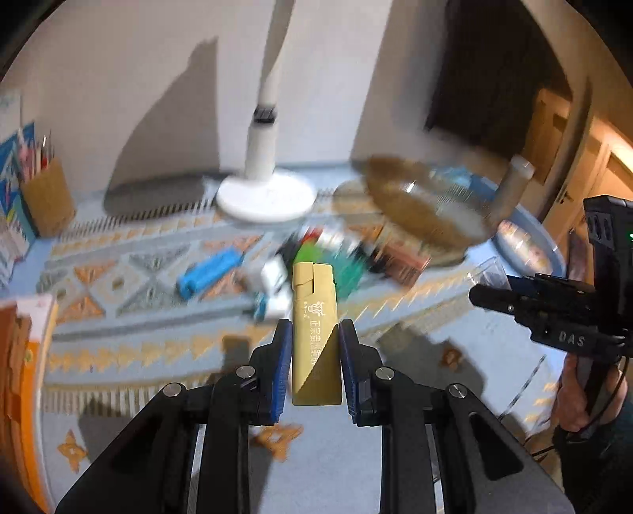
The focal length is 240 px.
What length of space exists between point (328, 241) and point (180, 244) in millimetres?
189

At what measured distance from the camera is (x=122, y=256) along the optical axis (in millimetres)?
242

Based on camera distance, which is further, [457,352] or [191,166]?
[191,166]

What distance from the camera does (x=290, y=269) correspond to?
10.02 inches

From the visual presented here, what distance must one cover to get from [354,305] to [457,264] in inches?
8.53

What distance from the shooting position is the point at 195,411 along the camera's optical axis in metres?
0.059

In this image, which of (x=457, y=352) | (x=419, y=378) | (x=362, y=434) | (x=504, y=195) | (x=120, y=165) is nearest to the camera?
(x=362, y=434)

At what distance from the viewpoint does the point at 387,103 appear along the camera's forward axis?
414mm

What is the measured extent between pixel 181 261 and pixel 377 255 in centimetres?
23.9

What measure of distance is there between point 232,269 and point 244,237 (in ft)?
0.191

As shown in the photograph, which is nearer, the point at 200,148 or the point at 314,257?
the point at 314,257

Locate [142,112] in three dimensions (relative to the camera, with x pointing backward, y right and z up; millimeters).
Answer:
(-267, -283, 250)

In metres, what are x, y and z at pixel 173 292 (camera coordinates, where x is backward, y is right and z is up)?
(-0.226, -0.149, -0.030)

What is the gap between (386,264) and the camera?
29.1 centimetres

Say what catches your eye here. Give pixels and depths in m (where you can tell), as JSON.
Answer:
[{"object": "cardboard pen holder", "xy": [46, 198]}, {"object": "blue lighter", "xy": [210, 273], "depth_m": 0.240}, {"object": "yellow lighter", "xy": [315, 316], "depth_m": 0.121}, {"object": "orange box", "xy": [30, 409]}]

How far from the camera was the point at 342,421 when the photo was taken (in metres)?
0.168

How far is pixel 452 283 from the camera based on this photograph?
31.3 centimetres

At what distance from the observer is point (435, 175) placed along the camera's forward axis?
0.456 metres
